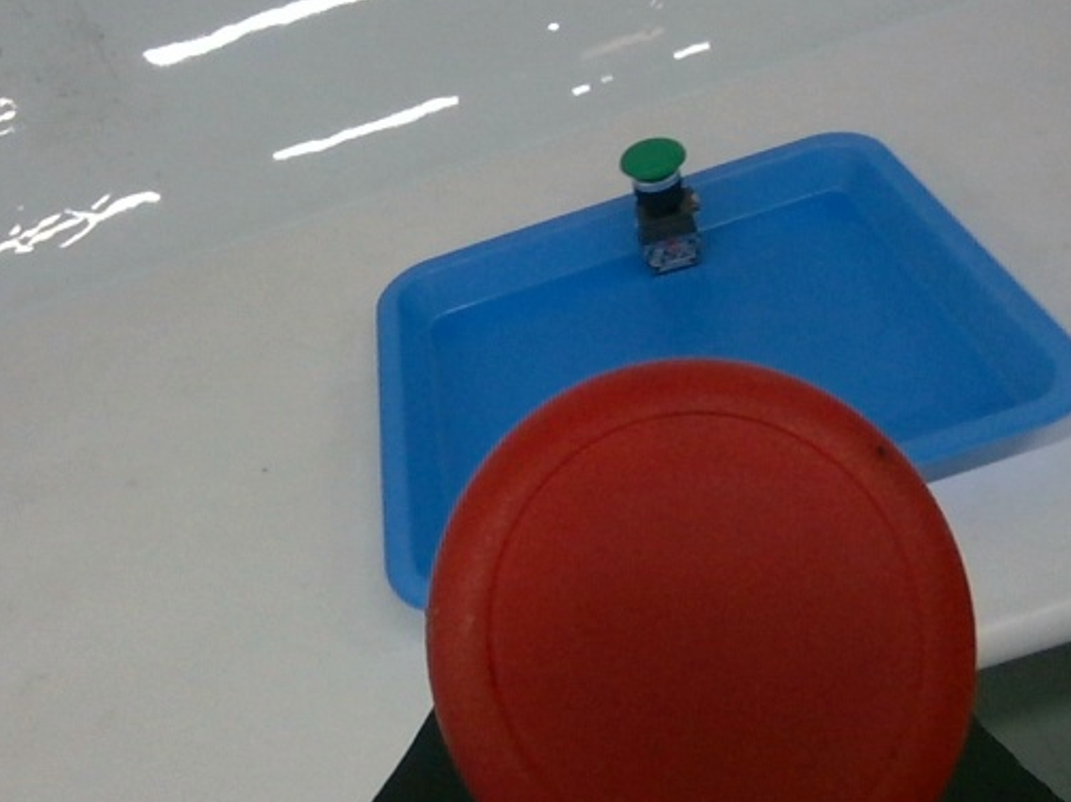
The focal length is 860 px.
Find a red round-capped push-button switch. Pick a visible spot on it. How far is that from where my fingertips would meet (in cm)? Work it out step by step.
Where the fingertips would meet: at (662, 585), depth ≈ 10.0 cm
Red round-capped push-button switch: at (702, 613), depth ≈ 5.9 cm
Forward = object depth − fingertip depth = 5.9 − 10.0 = -4.1 cm
Right of the fingertips ≈ -0.1 cm
Down from the fingertips ≈ -0.7 cm
Total distance = √(forward² + right² + down²) = √((-4.1)² + (-0.1)² + (-0.7)²) = 4.2 cm
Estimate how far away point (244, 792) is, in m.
0.363
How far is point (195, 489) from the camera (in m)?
0.501
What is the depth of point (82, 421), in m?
0.577
